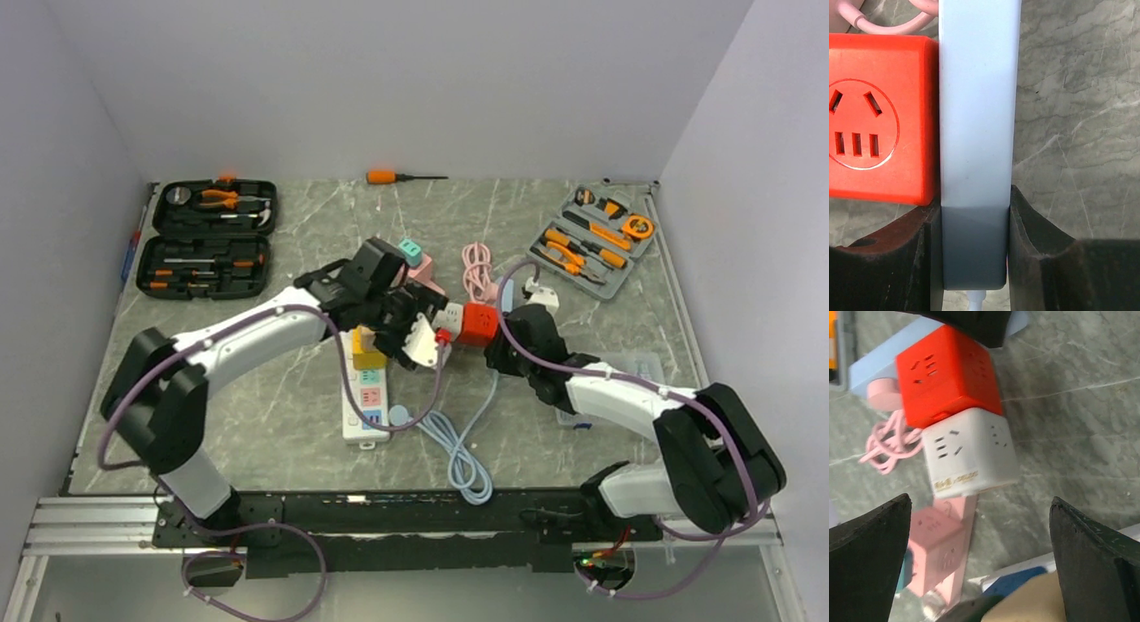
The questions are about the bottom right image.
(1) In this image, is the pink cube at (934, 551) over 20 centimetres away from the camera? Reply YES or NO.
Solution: YES
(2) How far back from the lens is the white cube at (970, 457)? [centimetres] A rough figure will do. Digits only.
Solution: 20
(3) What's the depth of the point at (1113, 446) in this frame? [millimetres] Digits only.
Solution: 225
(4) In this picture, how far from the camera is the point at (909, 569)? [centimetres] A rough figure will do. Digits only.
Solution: 27
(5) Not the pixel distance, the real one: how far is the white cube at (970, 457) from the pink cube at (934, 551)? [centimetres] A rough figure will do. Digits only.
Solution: 13
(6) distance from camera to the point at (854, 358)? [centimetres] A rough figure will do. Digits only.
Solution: 39
